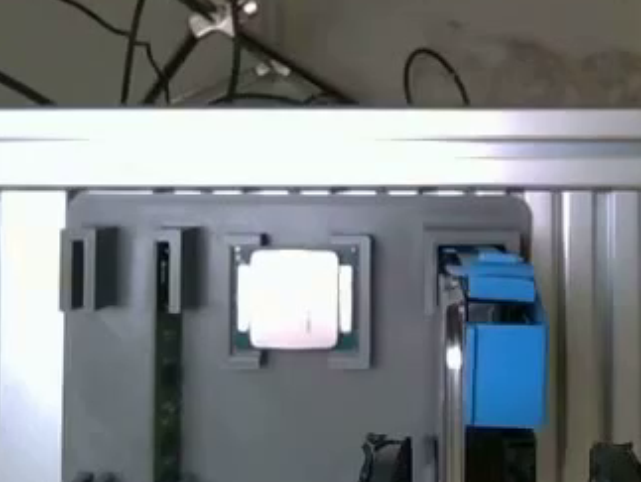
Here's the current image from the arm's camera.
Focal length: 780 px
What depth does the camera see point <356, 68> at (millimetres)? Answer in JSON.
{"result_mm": 1177}
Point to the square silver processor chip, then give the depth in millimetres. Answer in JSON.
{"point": [294, 298], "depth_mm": 340}
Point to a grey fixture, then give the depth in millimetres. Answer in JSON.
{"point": [199, 461], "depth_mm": 365}
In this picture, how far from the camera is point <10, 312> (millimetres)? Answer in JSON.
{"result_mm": 379}
